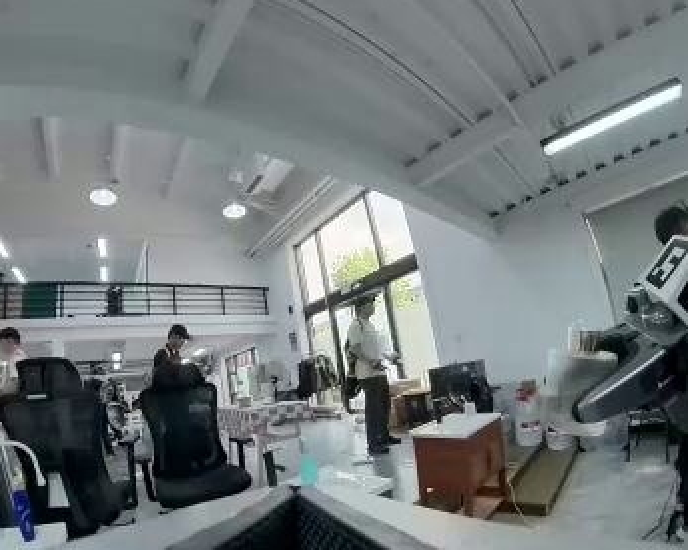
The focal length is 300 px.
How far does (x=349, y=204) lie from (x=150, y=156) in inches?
175.74

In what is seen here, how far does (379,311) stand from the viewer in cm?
599.2

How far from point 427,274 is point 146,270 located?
6189 millimetres

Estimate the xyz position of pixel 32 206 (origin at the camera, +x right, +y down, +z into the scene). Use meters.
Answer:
(-6.815, -2.004, 4.750)

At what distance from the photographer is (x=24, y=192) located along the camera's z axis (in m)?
4.615

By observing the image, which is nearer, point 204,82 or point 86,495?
point 86,495

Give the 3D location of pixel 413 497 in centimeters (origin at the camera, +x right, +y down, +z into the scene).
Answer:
(61.4, 168.1, 194.8)

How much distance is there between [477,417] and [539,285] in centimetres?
244.7

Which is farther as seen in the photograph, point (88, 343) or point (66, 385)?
point (88, 343)

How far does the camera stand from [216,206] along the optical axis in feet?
25.249

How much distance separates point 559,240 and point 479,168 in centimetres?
156.6

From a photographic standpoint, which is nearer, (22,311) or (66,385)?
(66,385)

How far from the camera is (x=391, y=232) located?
19.540 feet

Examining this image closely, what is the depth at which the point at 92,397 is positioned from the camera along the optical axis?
93.0cm

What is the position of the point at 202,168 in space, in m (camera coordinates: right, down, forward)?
(-3.058, -2.513, 6.300)

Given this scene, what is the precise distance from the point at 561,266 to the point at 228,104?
3.944m

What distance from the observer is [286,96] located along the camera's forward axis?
1.816 meters

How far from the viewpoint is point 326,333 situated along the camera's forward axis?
6.854 meters

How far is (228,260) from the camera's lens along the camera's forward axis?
774.2 cm

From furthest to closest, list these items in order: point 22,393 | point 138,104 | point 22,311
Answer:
point 22,311, point 138,104, point 22,393

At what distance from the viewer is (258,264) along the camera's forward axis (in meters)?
8.149

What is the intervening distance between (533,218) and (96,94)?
4.525 metres

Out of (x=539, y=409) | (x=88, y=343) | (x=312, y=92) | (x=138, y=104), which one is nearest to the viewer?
(x=138, y=104)
